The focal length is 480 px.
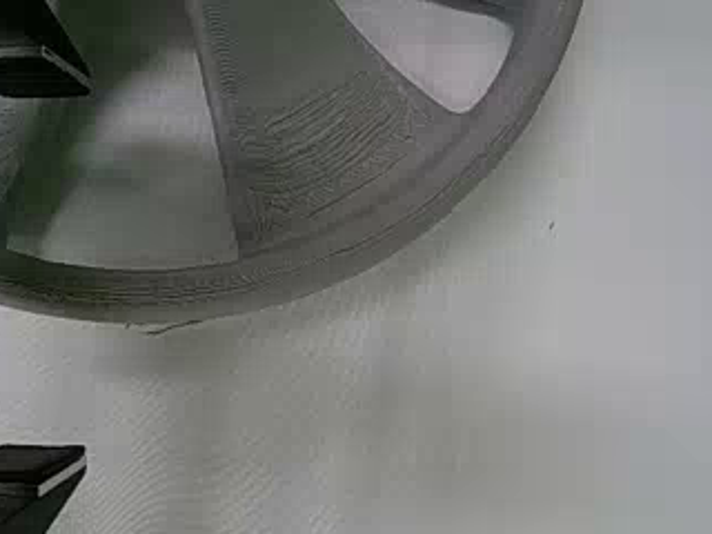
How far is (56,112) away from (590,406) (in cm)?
23.5

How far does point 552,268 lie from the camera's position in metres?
0.21

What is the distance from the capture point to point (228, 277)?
135 millimetres

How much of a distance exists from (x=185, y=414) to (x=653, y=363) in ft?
0.63

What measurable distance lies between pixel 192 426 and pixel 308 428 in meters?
0.04

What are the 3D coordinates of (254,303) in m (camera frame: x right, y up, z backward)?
(-0.030, -0.011, -0.142)

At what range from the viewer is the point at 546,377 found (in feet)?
0.66

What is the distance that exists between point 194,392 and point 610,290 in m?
0.17

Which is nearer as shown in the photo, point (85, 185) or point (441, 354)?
point (85, 185)

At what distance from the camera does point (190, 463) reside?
0.17m

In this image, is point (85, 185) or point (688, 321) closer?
point (85, 185)

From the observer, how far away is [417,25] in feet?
0.65

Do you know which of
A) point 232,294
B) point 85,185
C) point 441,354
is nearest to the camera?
point 232,294

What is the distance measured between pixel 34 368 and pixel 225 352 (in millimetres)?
68

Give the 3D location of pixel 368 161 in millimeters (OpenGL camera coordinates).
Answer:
(4, 37, -169)

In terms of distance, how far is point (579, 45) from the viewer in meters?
0.22

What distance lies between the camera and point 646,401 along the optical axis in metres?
0.21

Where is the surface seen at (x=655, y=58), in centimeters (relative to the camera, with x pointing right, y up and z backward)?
(13.3, 9.3, -22.3)

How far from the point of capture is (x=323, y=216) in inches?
6.39

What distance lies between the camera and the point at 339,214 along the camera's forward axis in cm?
16.2

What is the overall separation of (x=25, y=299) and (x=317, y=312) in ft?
0.32

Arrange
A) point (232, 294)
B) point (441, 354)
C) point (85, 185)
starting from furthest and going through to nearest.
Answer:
point (441, 354)
point (85, 185)
point (232, 294)

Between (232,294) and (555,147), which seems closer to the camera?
(232,294)
